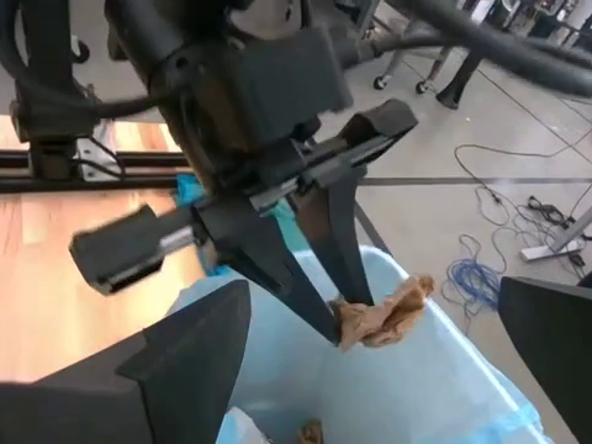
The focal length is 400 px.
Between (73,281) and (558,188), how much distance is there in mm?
3760

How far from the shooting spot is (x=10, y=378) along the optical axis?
437mm

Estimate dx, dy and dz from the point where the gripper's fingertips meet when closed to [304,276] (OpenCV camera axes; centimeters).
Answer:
(-1.7, 0.8, 9.2)

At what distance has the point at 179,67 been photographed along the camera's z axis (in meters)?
0.193

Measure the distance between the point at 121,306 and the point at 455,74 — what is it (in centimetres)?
398.9

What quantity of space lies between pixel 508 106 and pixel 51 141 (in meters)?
4.865

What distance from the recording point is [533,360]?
0.278ft

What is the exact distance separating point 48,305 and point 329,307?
1.406 ft

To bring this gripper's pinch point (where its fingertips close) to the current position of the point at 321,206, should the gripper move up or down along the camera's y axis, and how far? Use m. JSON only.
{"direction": "up", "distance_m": 0.027}

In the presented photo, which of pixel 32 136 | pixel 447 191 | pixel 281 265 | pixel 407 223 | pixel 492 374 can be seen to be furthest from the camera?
pixel 447 191

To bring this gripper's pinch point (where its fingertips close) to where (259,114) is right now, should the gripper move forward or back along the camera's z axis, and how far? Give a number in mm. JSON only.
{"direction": "forward", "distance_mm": 43}

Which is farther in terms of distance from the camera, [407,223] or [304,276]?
[407,223]

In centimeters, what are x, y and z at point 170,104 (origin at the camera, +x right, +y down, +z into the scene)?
(-5.8, -5.6, 19.5)

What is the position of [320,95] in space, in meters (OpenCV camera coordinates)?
(0.010, -0.049, 0.155)

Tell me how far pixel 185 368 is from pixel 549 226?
10.580ft

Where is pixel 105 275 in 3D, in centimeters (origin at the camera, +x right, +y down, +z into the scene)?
(-7.2, 2.1, 16.0)

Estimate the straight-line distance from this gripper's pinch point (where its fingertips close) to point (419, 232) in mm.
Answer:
2190

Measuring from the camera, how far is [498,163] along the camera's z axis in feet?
10.578

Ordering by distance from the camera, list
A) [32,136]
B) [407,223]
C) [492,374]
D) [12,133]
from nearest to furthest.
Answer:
[492,374], [32,136], [12,133], [407,223]

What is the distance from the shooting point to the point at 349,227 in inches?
8.24

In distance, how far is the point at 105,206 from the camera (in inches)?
24.79

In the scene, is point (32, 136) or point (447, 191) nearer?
point (32, 136)

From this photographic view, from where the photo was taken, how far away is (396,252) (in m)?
2.007

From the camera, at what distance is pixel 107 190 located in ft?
2.141

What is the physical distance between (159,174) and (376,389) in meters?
0.527

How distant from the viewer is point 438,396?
0.875ft

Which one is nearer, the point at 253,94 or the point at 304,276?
the point at 253,94
